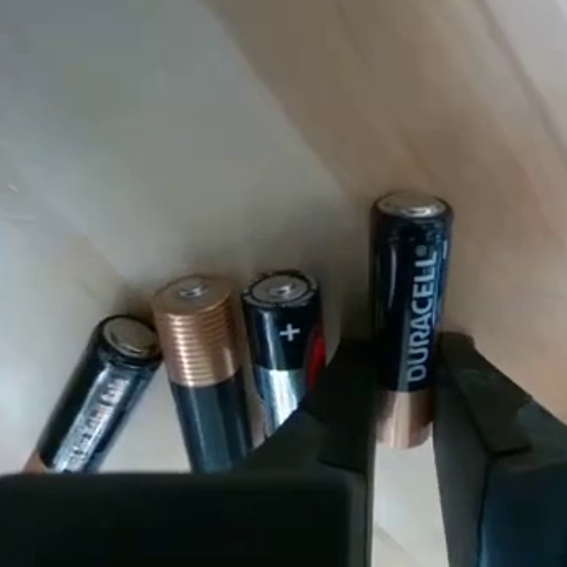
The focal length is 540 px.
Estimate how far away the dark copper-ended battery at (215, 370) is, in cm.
8.9
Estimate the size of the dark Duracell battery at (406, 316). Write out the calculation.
Actual size: about 4.5 cm
Endpoints: (399, 447), (413, 193)
Size in pixels = sqrt((413 - 399)^2 + (447 - 193)^2) = 254 px
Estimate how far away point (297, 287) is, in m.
0.09
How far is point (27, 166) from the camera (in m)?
0.09
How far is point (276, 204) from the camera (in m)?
0.09
